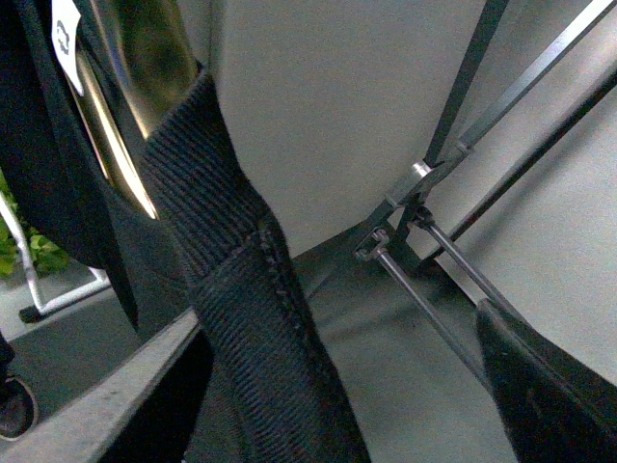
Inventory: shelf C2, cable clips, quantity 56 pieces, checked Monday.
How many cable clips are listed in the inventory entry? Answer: 56 pieces
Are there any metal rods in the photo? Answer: Yes, there are metal rods in the photo.
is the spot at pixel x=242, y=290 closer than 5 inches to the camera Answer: Yes
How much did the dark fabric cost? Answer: Can't tell from the photo.
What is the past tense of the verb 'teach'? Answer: Taught
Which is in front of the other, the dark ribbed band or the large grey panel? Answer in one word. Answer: Band
